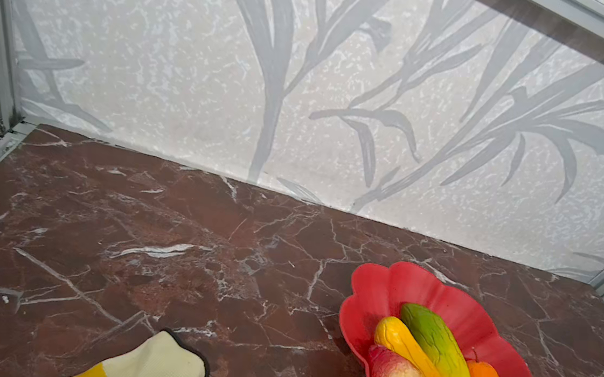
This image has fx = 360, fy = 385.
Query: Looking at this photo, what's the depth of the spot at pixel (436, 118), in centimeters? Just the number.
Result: 62.6
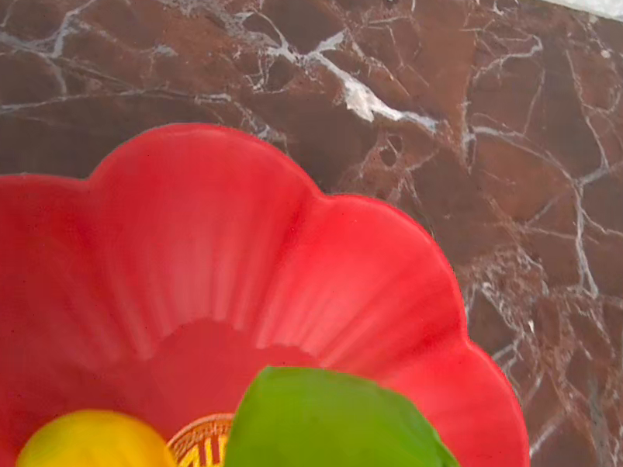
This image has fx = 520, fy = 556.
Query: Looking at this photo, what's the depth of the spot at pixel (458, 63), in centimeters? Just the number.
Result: 36.4
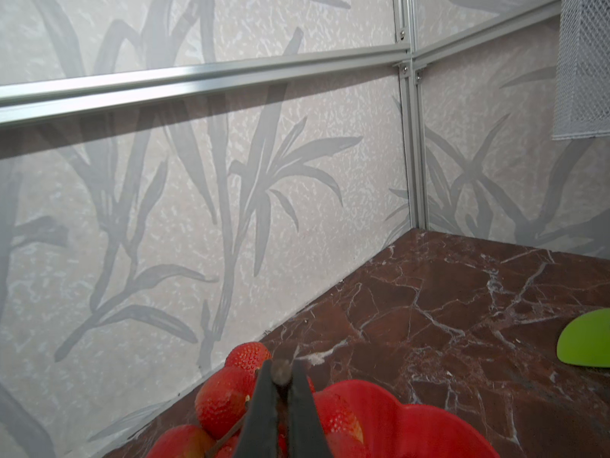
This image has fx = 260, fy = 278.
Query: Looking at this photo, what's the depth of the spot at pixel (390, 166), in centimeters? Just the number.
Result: 64.8
